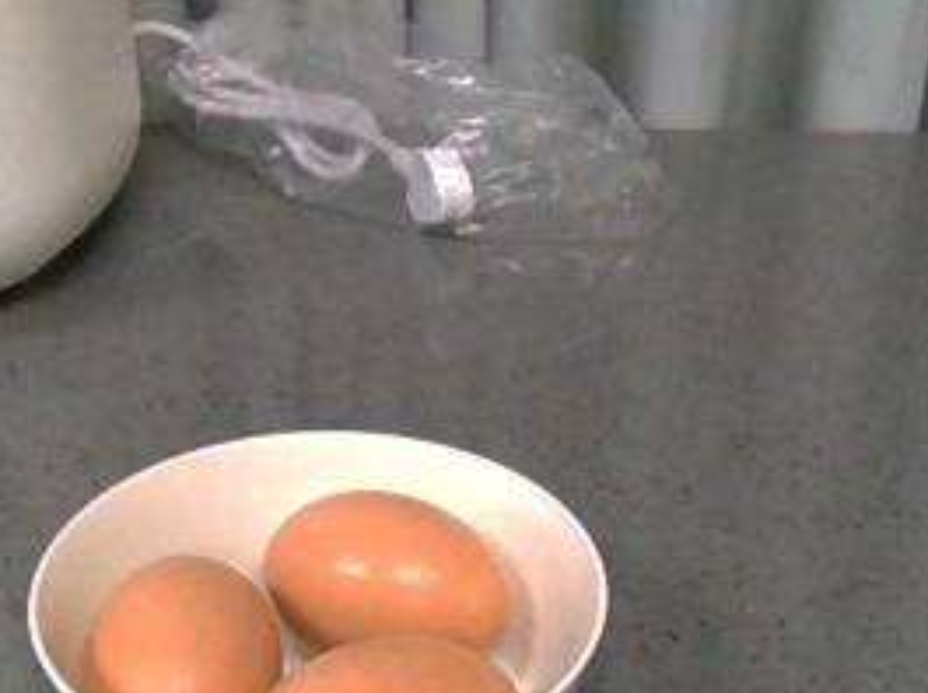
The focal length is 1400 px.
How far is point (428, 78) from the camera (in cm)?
57.8
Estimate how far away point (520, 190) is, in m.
0.579
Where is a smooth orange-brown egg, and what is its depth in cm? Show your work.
Pixel: (369, 565)
Opposite edges: (267, 568), (499, 568)
Apparent size = 499 - 267 = 232 px
Physical size ≈ 5.3 cm
Distance = focal length · physical size / apparent size = 1400 · 5.3 / 232 = 32.0 cm
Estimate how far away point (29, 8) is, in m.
0.466
